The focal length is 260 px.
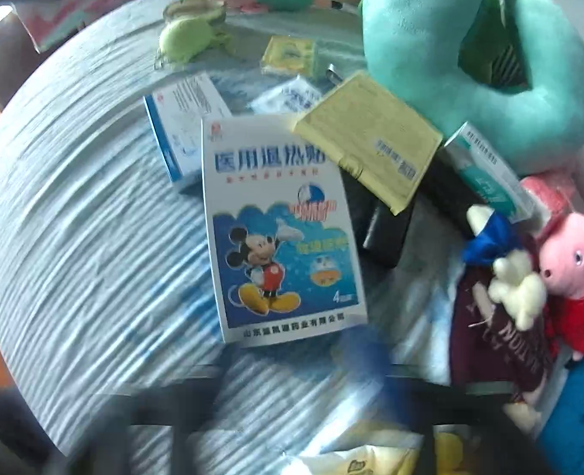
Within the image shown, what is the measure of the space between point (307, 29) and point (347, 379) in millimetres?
467

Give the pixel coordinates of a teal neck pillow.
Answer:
(479, 59)

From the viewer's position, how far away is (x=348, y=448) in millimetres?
164

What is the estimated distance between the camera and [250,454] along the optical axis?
0.157 meters

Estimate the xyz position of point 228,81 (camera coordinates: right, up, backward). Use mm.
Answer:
(-76, 182, -264)

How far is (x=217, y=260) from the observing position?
0.168 metres

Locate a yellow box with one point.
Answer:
(368,140)

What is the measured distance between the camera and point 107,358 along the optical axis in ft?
0.542

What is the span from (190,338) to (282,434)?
0.106 metres

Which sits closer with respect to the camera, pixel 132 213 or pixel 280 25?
pixel 132 213

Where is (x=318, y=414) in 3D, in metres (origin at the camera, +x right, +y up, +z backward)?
(0.019, -0.139, -0.174)

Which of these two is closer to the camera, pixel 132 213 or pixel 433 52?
pixel 433 52

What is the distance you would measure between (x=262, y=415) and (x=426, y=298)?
173mm

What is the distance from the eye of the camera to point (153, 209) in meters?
0.209

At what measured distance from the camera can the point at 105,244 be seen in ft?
0.637

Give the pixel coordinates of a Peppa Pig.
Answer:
(578, 277)

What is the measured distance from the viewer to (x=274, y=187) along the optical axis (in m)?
0.183

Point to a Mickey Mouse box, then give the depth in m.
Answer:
(278, 234), 0.178 m

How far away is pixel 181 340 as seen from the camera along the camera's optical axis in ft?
0.592

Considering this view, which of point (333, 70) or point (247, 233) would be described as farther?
point (333, 70)

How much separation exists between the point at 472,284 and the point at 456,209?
0.076 meters
